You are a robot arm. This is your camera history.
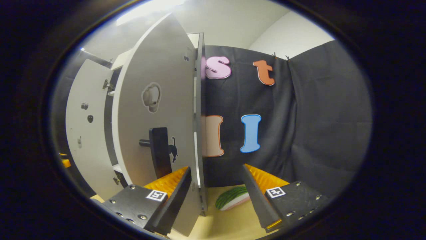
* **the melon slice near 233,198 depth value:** 45cm
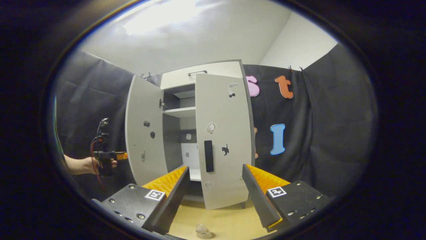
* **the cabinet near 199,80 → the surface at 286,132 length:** 86cm
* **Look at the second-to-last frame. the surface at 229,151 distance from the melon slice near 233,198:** 36cm
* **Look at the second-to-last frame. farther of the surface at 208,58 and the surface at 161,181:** the surface at 208,58
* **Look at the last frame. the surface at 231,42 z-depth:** 146cm
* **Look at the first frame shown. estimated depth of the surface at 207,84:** 68cm
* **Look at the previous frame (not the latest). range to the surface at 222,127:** 69cm
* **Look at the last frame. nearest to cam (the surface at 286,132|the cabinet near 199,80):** the cabinet near 199,80
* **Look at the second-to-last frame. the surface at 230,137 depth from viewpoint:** 70cm
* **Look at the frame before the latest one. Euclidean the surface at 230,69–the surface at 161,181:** 83cm
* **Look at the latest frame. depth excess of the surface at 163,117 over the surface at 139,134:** 22cm
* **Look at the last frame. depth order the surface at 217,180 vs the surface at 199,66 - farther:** the surface at 199,66
